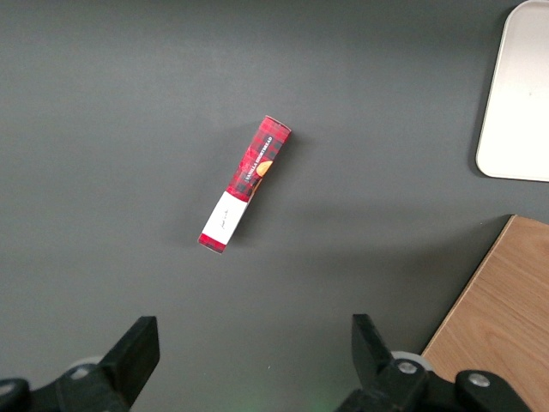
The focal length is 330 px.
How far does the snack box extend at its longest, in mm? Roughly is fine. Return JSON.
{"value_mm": 210}

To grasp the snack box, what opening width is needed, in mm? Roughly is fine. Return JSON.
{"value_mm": 37}

